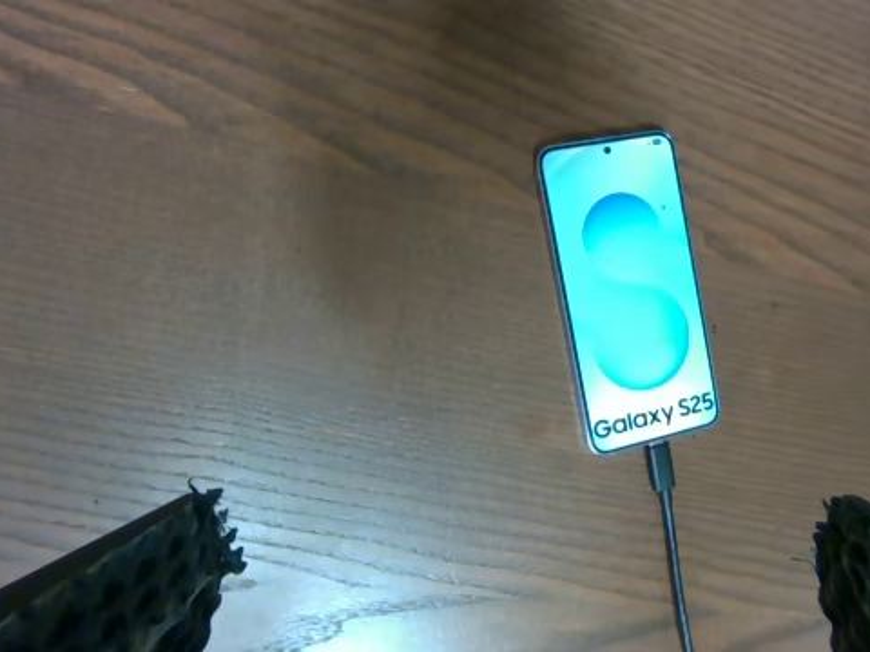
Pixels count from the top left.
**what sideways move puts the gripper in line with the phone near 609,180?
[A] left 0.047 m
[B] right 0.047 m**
B

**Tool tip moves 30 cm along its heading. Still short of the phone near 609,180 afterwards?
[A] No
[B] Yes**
A

